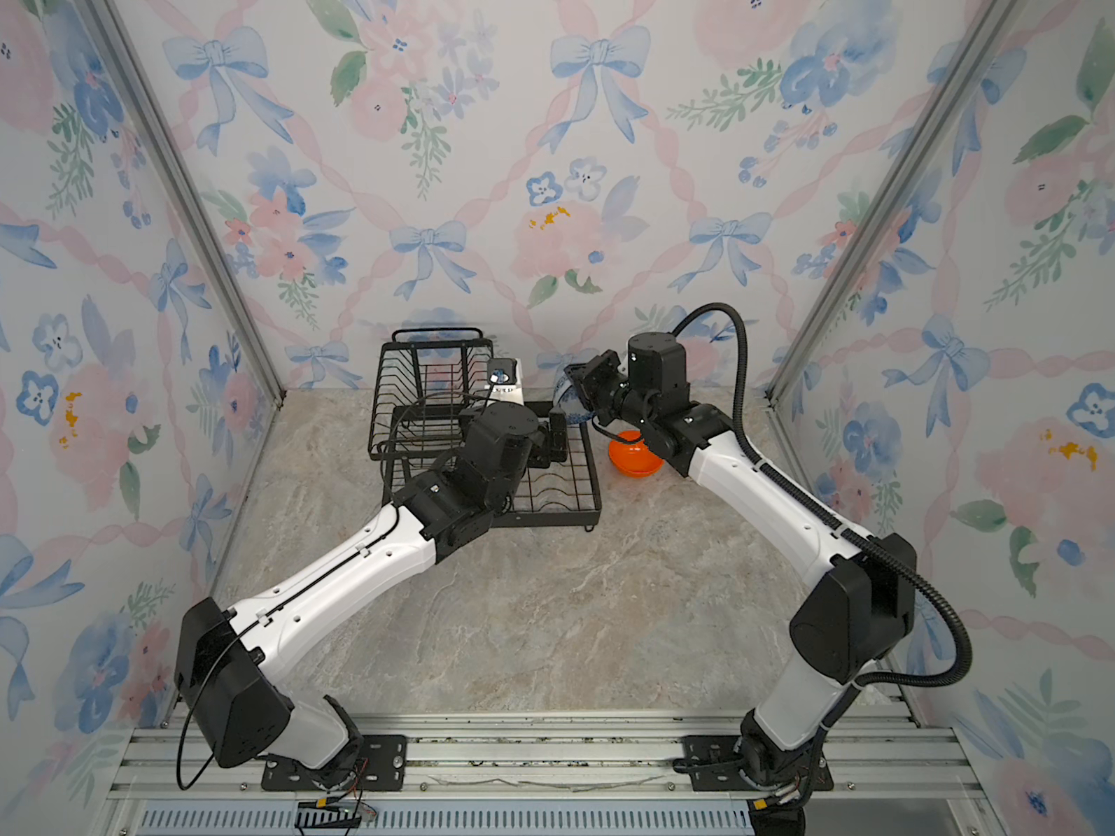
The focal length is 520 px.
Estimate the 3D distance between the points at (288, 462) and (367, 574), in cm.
71.9
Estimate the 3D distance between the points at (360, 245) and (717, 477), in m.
0.763
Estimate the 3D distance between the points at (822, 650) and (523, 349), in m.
0.826
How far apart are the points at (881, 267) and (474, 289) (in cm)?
73.9
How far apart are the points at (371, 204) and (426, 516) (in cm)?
66.4
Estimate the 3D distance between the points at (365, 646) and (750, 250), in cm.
99.4
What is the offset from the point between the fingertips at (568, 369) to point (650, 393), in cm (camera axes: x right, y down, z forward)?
7.0, 5.8, -20.2
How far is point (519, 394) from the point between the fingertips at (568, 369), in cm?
22.7
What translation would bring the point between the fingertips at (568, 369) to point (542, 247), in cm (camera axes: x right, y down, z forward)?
-2.8, -25.5, 16.2
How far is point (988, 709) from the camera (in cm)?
72.8
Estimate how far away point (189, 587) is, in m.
0.941
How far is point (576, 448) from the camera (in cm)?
110.9
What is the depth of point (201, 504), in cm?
96.6
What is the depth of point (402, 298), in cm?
106.9
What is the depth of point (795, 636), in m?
0.520
